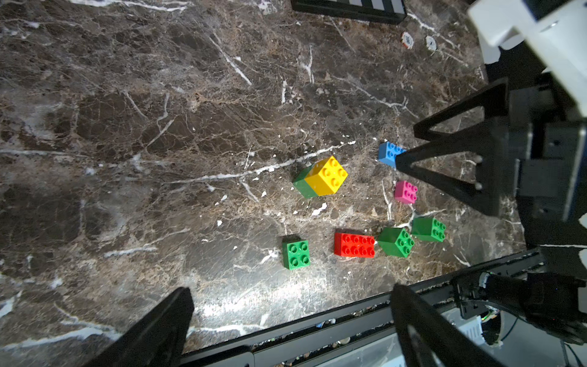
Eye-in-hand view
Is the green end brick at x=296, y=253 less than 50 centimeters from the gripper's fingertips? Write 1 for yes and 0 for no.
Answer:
1
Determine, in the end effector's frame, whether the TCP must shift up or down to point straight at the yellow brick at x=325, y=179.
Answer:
down
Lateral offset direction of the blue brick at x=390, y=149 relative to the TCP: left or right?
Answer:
right
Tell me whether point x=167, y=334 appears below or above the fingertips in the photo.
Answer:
below
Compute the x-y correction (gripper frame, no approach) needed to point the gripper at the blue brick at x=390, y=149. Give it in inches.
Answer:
7.6 inches to the right; 1.6 inches down
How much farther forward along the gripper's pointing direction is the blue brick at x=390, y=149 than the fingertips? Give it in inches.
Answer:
12.0 inches
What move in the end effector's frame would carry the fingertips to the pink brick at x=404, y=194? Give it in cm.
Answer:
21.5 centimeters to the right; 10.7 centimeters down; 26.2 centimeters forward
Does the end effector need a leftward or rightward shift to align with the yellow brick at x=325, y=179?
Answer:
right
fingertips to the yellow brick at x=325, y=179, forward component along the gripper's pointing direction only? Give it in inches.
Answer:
6.1 inches
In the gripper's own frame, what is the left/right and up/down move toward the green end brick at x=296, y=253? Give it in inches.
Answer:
0.5 inches to the right; 4.7 inches down
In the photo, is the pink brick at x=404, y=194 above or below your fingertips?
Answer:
above
